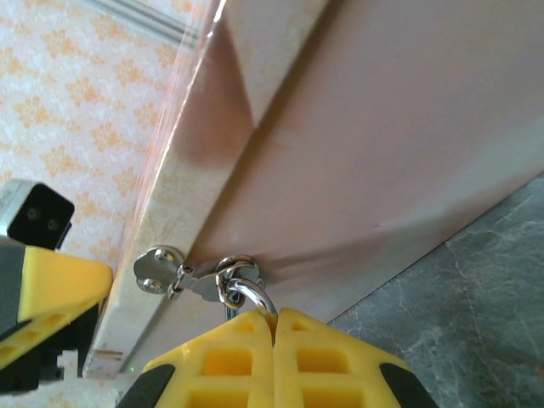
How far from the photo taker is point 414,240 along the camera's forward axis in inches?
3.83

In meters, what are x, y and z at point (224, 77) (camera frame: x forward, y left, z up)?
(0.049, 0.008, 0.018)

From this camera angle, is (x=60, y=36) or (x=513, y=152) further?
(x=60, y=36)

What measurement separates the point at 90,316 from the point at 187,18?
0.64 meters

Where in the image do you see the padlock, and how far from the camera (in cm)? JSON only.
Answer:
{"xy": [253, 294], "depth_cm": 9.1}

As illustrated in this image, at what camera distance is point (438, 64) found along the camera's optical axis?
0.05 m

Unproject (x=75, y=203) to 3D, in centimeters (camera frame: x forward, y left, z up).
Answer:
(61.9, 37.6, -0.4)

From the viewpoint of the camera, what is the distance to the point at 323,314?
0.437 feet

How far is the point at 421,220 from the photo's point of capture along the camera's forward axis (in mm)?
89

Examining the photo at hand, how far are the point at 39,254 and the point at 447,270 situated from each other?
173mm

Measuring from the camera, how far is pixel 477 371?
0.08m

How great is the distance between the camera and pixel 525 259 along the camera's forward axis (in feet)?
0.27

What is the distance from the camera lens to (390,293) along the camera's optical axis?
0.378 feet

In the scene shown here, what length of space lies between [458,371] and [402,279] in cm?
3.2

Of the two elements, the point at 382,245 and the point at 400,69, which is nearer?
the point at 400,69

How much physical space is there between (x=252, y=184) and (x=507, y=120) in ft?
0.17

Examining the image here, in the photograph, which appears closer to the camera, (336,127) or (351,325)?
(336,127)

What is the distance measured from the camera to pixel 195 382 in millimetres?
59
